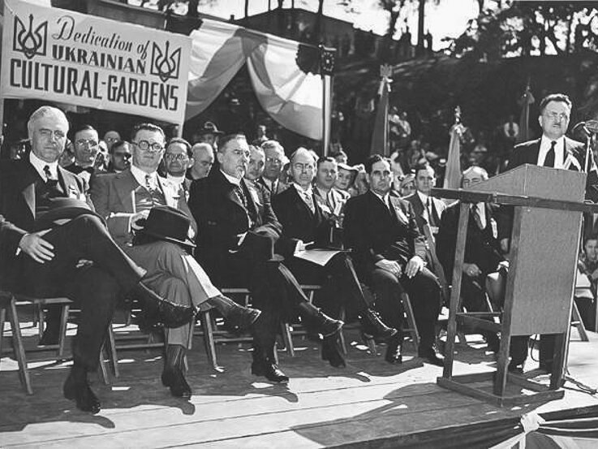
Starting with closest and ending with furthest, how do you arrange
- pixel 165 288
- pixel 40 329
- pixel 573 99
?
pixel 165 288
pixel 40 329
pixel 573 99

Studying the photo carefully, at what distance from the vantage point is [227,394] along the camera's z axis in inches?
136

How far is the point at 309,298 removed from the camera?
455 cm

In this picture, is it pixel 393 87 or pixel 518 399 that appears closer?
pixel 518 399

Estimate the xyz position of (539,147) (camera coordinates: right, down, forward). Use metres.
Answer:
(1.53, -0.49, 4.27)

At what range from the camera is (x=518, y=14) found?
11014 millimetres

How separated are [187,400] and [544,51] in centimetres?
967

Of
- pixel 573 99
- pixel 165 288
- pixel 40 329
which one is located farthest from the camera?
pixel 573 99

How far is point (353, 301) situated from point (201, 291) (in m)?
1.19

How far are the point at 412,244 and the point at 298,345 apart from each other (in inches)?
44.4

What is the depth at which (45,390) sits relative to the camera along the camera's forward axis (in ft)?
10.9

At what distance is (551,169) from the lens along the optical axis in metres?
3.62

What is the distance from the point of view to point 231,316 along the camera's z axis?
11.4 ft

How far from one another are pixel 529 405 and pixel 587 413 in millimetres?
352

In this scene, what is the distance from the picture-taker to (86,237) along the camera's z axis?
10.2 ft

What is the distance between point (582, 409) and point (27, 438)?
280cm

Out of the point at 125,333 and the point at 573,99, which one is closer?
the point at 125,333

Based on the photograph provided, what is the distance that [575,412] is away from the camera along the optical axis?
11.9 ft

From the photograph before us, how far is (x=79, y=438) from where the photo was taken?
2.67 m

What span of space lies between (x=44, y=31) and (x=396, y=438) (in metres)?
4.08

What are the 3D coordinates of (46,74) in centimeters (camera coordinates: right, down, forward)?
(-197, -117, 523)

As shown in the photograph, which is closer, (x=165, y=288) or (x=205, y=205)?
(x=165, y=288)

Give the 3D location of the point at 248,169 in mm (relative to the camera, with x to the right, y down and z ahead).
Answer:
(-377, -413, 5015)
